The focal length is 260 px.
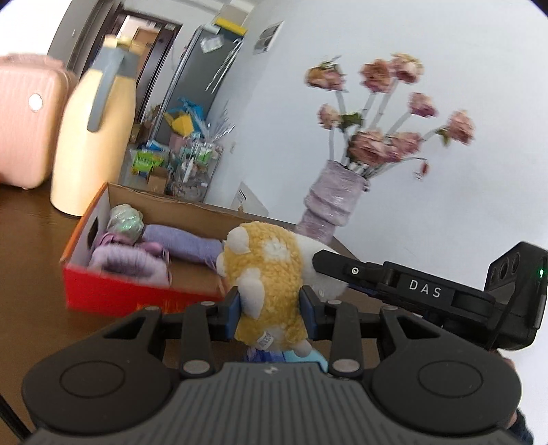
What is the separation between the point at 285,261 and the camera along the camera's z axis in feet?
0.472

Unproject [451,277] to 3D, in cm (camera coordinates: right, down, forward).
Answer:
(47.3, 12.9, 54.9)

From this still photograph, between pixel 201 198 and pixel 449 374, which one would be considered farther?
pixel 201 198

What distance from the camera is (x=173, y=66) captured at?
11.475ft

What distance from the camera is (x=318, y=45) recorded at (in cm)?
121.1

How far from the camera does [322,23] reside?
1.206 meters

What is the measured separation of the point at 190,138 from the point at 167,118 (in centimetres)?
68.1

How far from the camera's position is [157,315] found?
0.084 m

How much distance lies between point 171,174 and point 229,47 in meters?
1.653

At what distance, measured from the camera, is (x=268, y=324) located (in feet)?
0.414

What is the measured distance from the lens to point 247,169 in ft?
5.371

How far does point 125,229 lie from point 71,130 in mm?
193

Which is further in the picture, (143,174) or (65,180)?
(143,174)

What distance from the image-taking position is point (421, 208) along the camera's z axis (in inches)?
25.93

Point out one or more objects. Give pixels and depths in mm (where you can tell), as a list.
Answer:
- glittery ball (125,221): 349 mm
- yellow thermos jug (96,137): 312 mm
- pink case (27,120)
- purple roll (185,243): 390 mm
- red cardboard box (113,294): 226 mm

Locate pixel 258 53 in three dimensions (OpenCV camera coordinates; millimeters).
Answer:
(-125, -1584, 1916)

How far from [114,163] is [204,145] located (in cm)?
169.0

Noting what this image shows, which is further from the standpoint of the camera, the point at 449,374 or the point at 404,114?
the point at 404,114
